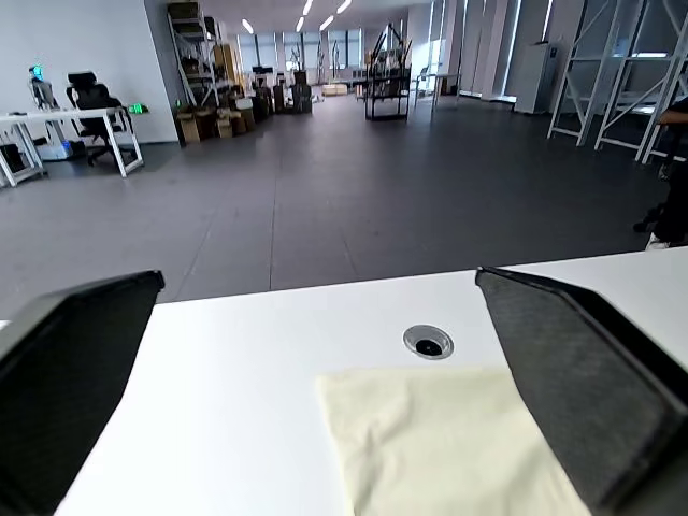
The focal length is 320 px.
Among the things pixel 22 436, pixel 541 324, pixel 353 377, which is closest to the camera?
pixel 22 436

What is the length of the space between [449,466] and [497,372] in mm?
137

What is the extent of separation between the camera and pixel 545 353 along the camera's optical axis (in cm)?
6.7

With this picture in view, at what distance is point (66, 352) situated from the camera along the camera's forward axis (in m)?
0.060

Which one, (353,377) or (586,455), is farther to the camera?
(353,377)

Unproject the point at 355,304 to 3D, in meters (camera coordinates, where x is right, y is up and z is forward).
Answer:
(0.018, -0.049, 0.507)

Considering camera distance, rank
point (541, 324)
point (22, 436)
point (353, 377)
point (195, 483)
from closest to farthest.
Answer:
point (22, 436), point (541, 324), point (195, 483), point (353, 377)

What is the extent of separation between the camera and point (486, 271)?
9.3 centimetres

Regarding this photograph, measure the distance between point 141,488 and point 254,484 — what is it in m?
0.102

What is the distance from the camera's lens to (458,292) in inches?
20.54

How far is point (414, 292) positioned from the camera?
1.726 feet

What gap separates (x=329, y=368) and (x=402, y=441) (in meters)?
0.122

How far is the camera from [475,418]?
0.334 meters

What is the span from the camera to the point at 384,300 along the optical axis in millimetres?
512

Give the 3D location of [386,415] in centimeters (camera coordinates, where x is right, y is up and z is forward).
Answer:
(4.5, -14.9, 34.1)

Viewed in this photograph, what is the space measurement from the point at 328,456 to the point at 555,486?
0.643 feet

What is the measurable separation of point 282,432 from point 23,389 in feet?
1.034

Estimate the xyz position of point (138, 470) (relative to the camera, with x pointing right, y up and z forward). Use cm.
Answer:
(-19.2, -18.4, 30.4)

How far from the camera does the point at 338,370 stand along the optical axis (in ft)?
1.304

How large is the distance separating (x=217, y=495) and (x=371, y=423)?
15.2 cm

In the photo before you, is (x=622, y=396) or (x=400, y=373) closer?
(x=622, y=396)

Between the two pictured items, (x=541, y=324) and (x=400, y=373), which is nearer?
(x=541, y=324)

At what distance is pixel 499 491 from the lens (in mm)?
273
